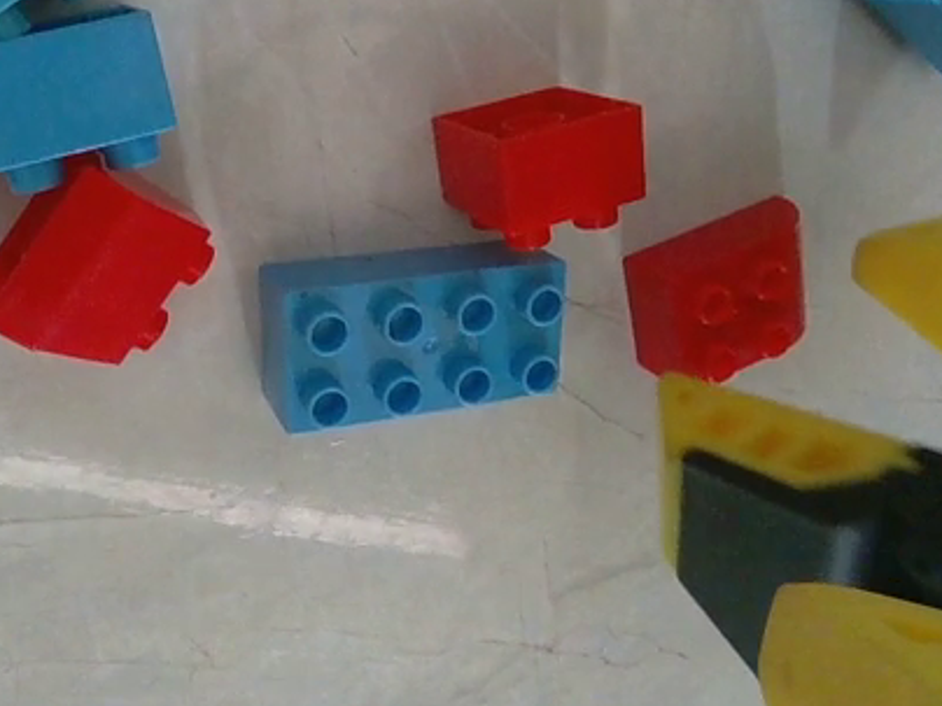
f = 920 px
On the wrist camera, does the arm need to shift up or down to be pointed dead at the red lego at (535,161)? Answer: Up.
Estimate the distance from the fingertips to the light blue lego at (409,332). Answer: Approx. 9.8 centimeters.
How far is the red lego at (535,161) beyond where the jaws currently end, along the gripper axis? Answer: Approx. 9.8 centimeters.
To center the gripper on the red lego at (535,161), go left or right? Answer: Right.
